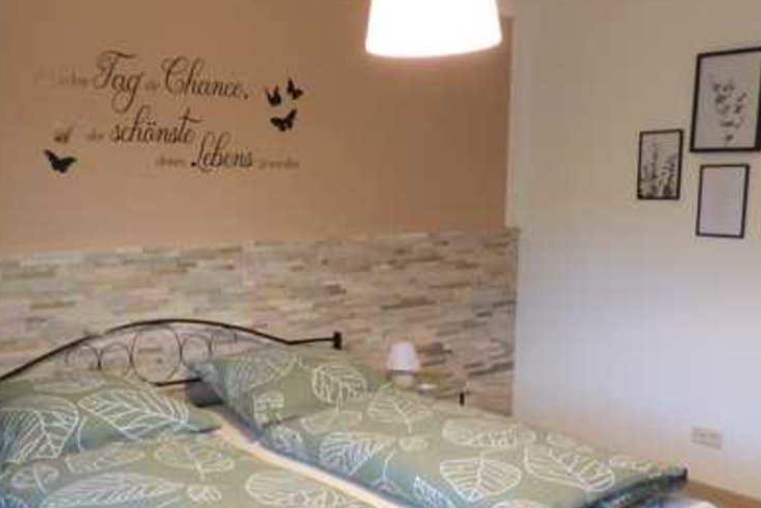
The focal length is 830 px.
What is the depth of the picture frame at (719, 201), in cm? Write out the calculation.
Edges: (722, 164), (722, 238)
Actual size ≈ 33.1 cm
Apparent size = 238 − 164 = 74 px
Depth = focal length × actual size ÷ apparent size = 830 × 33.1 ÷ 74 = 371.3 cm
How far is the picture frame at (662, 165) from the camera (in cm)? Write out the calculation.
Edges: (661, 129), (658, 201)
Actual size ≈ 34.1 cm
Apparent size = √((661 − 658)² + (201 − 129)²) = 72 px
Depth = focal length × actual size ÷ apparent size = 830 × 34.1 ÷ 72 = 393.1 cm
